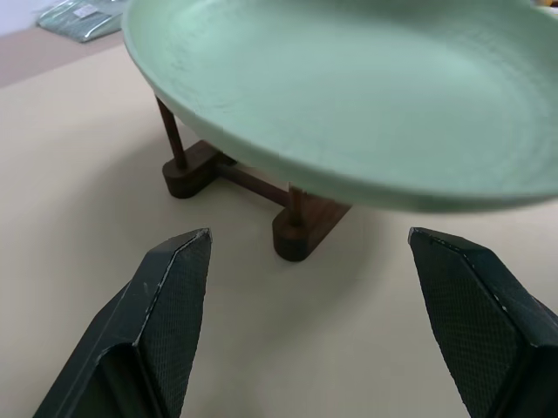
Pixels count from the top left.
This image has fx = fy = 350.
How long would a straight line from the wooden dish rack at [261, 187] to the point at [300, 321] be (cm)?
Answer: about 8.7cm
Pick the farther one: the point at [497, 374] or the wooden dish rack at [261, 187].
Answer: the wooden dish rack at [261, 187]
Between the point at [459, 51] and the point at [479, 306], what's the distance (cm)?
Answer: about 17.6cm
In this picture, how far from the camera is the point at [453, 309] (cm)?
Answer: about 7.6cm
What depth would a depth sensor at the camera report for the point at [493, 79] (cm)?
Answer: about 17.9cm
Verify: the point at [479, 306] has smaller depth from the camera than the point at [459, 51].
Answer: yes
